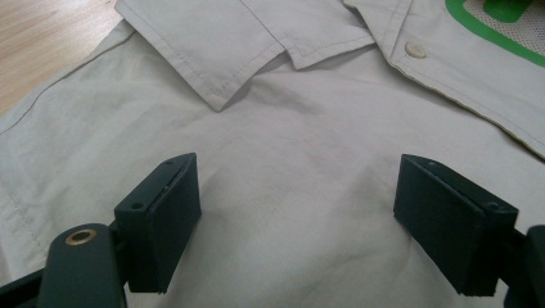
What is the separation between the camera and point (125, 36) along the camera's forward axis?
0.14m

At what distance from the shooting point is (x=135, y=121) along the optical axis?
0.12m

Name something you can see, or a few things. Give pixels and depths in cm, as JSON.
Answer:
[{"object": "collar", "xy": [257, 44], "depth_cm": 12.5}]

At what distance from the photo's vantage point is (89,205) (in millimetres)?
99

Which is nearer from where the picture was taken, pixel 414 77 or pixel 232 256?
pixel 232 256

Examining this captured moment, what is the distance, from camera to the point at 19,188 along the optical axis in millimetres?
100

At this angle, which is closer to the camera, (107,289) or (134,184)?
(107,289)

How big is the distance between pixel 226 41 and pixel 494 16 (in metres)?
0.15

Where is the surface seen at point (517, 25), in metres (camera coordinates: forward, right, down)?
(0.148, 0.131, -0.069)

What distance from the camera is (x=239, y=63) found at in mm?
121

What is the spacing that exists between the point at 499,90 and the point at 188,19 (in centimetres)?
14.2

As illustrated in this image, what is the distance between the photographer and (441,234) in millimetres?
69

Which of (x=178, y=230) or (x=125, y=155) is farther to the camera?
(x=125, y=155)

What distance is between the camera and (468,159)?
4.05 inches

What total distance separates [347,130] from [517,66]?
9.6 cm

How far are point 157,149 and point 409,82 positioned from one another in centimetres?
11.2

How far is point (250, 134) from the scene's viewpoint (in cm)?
11.4

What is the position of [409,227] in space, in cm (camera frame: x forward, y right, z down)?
(8.6, 4.3, 2.3)
